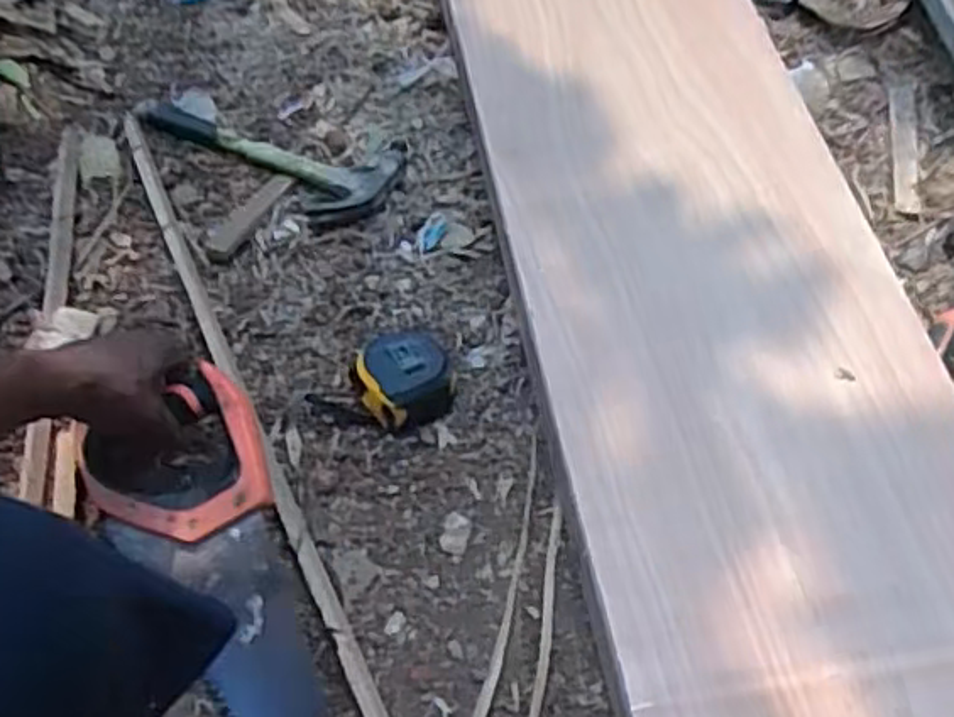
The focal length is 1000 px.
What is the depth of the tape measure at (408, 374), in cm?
83.5
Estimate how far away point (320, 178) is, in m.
1.006
